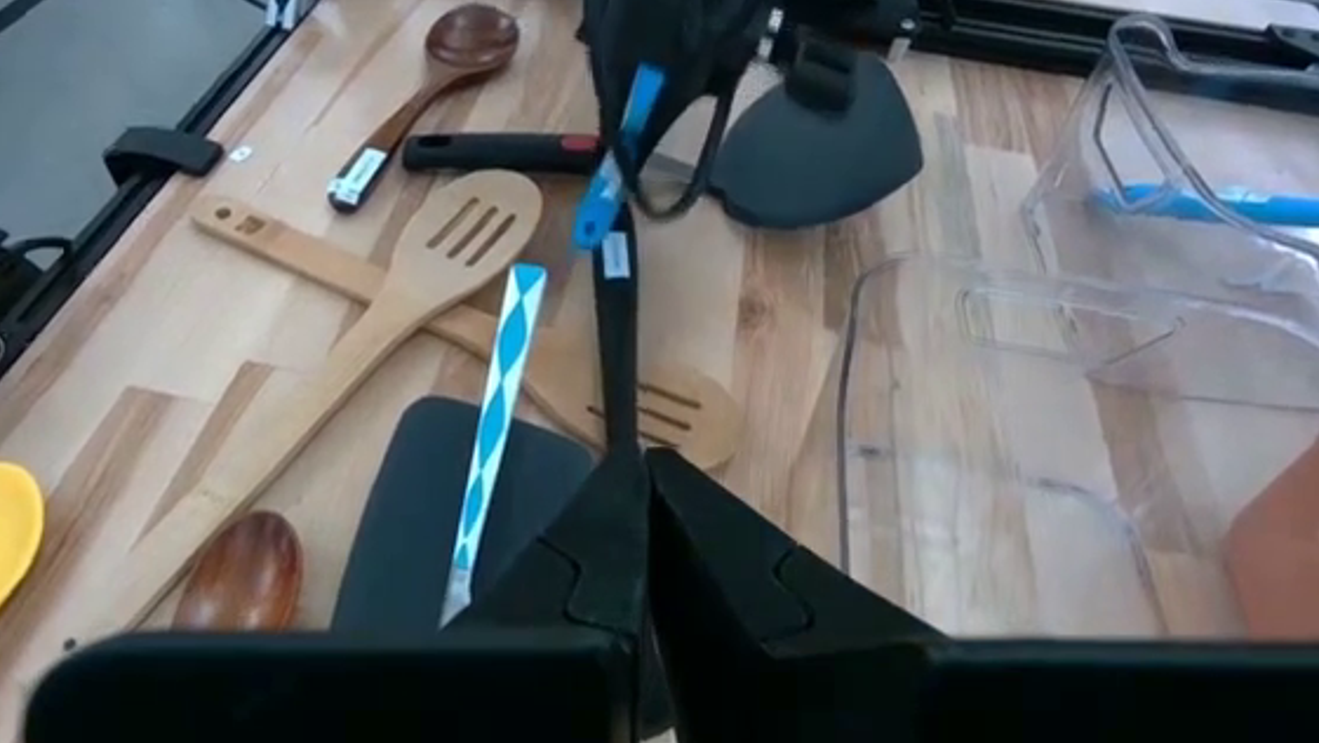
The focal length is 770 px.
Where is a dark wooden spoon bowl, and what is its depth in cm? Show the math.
Position in the image: (238, 598)
Endpoints: (193, 571), (302, 571)
Apparent size = 302 - 193 = 109 px
Physical size ~ 3.9 cm
Distance = focal length * physical size / apparent size = 770 * 3.9 / 109 = 27.6 cm
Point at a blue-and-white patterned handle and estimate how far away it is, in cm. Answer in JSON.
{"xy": [527, 276], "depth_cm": 30.4}
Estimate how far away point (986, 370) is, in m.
0.375
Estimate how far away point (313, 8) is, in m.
0.547
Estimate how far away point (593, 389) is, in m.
0.348
